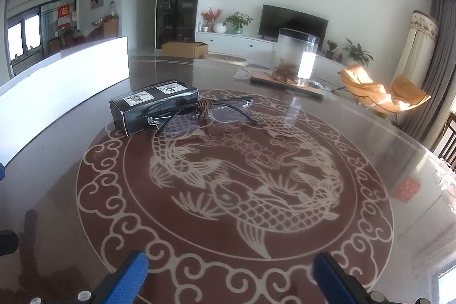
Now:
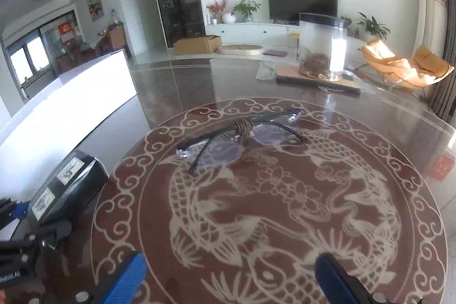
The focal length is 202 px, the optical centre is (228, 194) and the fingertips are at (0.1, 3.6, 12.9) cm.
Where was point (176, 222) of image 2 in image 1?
[156, 159]
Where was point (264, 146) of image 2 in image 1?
[232, 120]
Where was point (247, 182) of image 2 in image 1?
[215, 139]
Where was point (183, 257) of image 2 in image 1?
[158, 181]
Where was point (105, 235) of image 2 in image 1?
[93, 167]
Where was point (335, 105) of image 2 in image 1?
[300, 106]
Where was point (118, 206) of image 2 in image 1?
[107, 148]
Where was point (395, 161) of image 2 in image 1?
[342, 145]
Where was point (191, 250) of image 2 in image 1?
[165, 176]
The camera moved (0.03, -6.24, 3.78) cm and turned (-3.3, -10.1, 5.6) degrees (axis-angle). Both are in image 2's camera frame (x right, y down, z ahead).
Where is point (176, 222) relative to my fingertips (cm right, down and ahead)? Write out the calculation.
Match in image 1: (156, 159)
Lens distortion: small
Corrected for the turn = (156, 159) rotated by (3.3, 10.1, -5.6) degrees = (190, 154)
Shift in y = 154 − 222 = -68 px
Pixels from centre = 154 − 194 = -40 px
Depth = (focal length × move down − pixels from centre × move ahead) / shift = (202 × (-6.24) − (-40) × 3.78) / (-68) = (-1260.48 − (-151.2)) / (-68) = -1109.28 / (-68) = 16.3 cm
Right of the camera = (x − centre x) × depth / focal length = (176 − 228) × 16.3 / 202 = -4.2 cm
Down from the camera = (y − centre y) × depth / focal length = (222 − 194) × 16.3 / 202 = 2.3 cm
Offset = (right, down, depth) − fingertips = (-4.2, 2.3, 16.3) − (0.1, 3.6, 12.9) = (-4.3, -1.3, 3.4) cm
Would closing now pinch that exact spot? no
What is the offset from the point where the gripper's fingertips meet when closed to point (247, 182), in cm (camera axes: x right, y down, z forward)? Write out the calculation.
Match in image 1: (215, 139)
Lens distortion: small
Corrected for the turn = (215, 139) rotated by (3.3, 10.1, -5.6) degrees = (245, 126)
Shift in y = 126 − 182 = -56 px
Pixels from centre = 126 − 194 = -68 px
Depth = (focal length × move down − pixels from centre × move ahead) / shift = (202 × (-6.24) − (-68) × 3.78) / (-56) = (-1260.48 − (-257.04)) / (-56) = -1003.44 / (-56) = 17.9 cm
Right of the camera = (x − centre x) × depth / focal length = (247 − 228) × 17.9 / 202 = 1.7 cm
Down from the camera = (y − centre y) × depth / focal length = (182 − 194) × 17.9 / 202 = -1.1 cm
Offset = (right, down, depth) − fingertips = (1.7, -1.1, 17.9) − (0.1, 3.6, 12.9) = (1.6, -4.7, 5.0) cm
Would closing now pinch that exact spot? no
